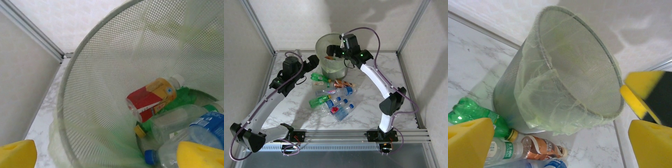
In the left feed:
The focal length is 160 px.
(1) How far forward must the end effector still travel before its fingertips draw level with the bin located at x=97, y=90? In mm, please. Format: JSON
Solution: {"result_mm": 176}
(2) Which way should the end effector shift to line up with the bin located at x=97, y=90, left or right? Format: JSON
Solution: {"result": "left"}
